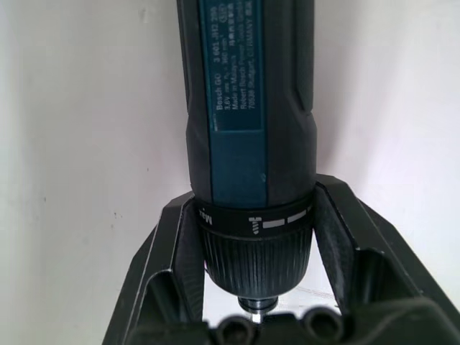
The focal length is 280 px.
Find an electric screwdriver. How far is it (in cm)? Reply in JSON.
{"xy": [248, 48], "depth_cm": 6.2}
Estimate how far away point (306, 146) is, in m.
0.07
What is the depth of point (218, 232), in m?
0.08
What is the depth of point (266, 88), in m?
0.07
